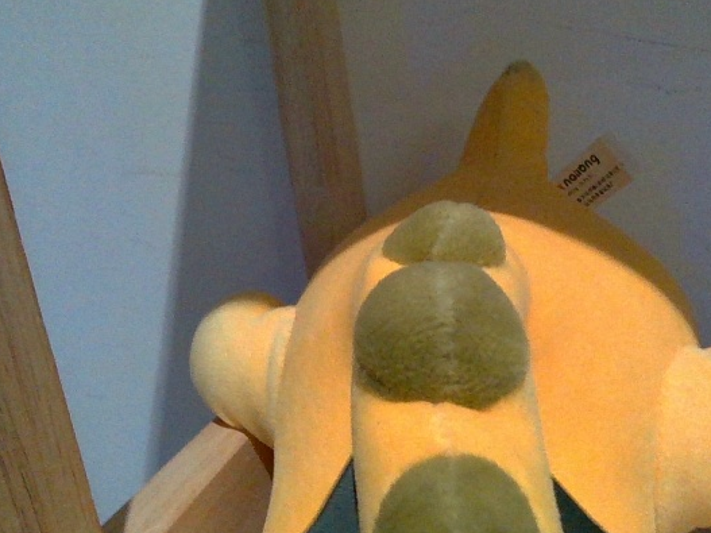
- What depth does the camera see pixel (385, 455) at? (in m) Digits only.
= 0.066
- What depth does the camera see pixel (408, 402) at? (in m) Digits only.
= 0.068
- What is the depth value of pixel (482, 471)? (in m) Digits only.
= 0.060
- What's the camera depth reading for pixel (576, 517)? (in m) Digits only.
= 0.065
